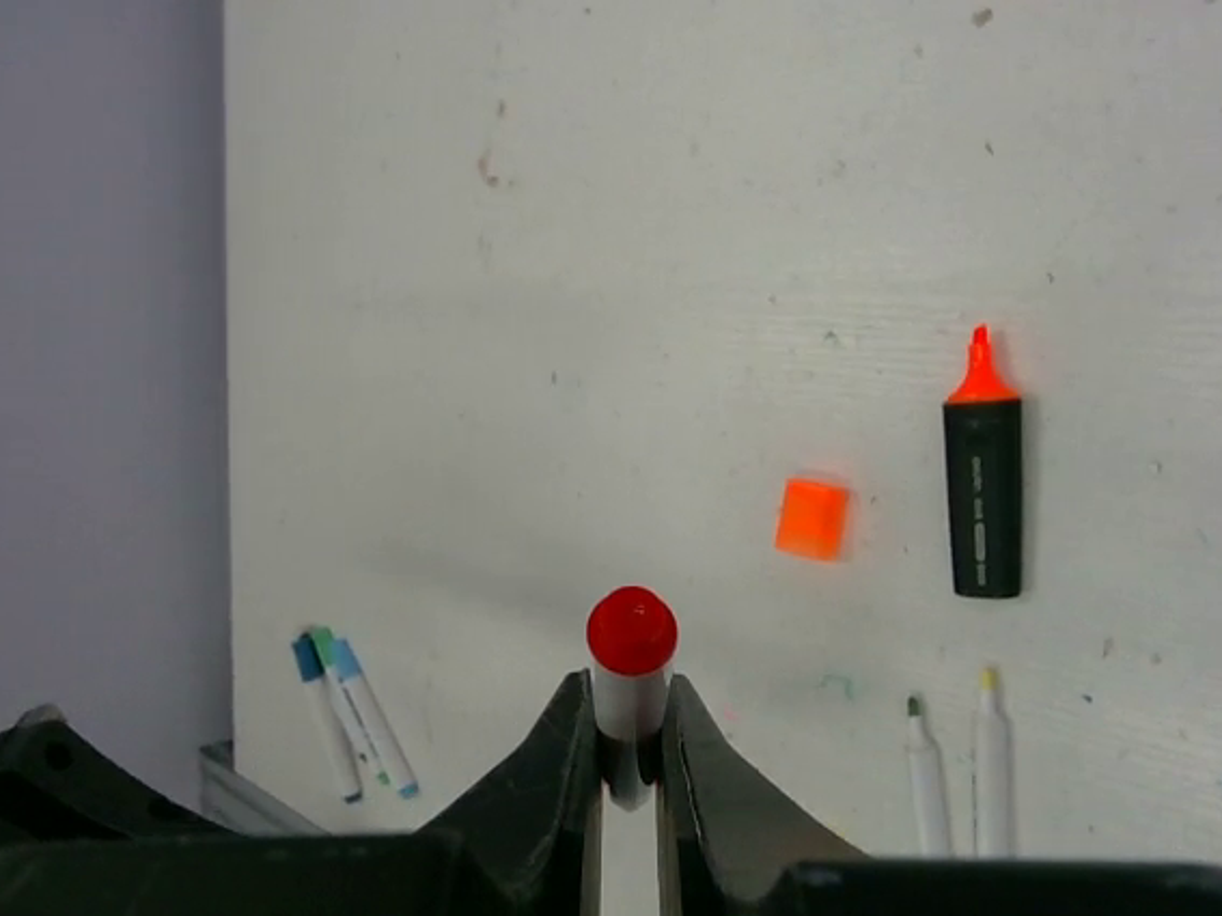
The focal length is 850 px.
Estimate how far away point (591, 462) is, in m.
0.43
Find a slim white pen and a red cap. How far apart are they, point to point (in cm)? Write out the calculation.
Slim white pen: pixel (925, 759), depth ≈ 33.7 cm
Red cap: pixel (632, 626), depth ≈ 10.7 cm
Gap in the image plane ≈ 14.0 cm
Depth gap = 33.7 − 10.7 = 23.0 cm
Straight-line distance = √(gap in the image plane² + depth gap²) = √(14.0² + 23.0²) = 26.9 cm
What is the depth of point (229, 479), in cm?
67.2
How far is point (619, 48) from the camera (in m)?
0.40
